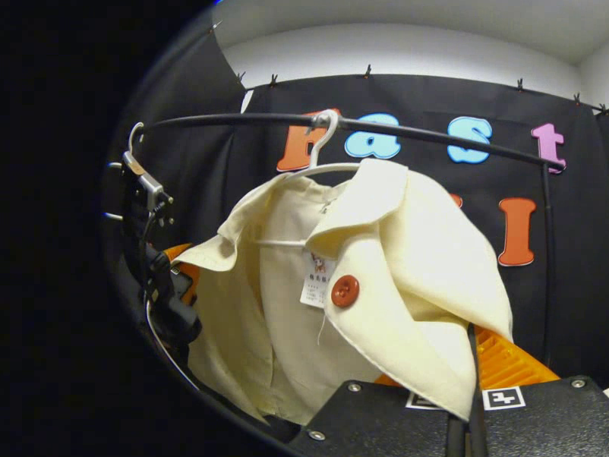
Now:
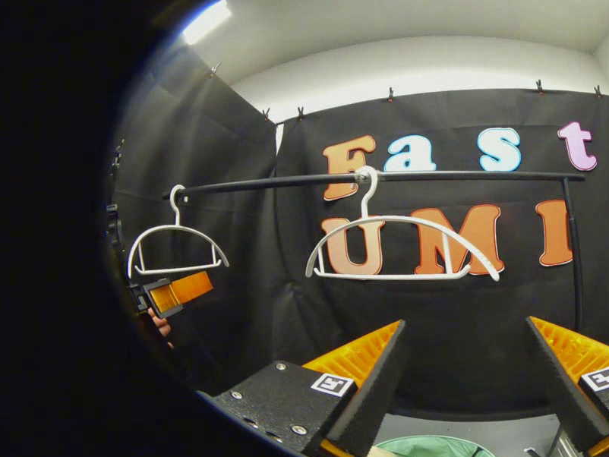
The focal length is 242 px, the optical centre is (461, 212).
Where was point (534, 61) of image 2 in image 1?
[520, 63]
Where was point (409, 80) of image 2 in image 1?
[392, 62]
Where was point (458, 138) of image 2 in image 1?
[428, 122]
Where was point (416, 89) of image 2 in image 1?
[395, 70]
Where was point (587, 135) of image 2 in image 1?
[560, 138]
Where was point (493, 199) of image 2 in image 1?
[456, 189]
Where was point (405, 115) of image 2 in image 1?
[378, 93]
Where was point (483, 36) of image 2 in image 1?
[473, 33]
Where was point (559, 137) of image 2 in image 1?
[532, 135]
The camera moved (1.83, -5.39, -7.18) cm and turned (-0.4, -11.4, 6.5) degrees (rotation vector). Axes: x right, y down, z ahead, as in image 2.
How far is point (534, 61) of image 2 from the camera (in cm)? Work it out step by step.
Same point in image 1: (520, 63)
Lens distortion: too large to triangulate
Depth: about 166.6 cm
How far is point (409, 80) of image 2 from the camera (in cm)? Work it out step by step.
Same point in image 1: (392, 62)
Lens distortion: too large to triangulate
Depth: about 158.5 cm
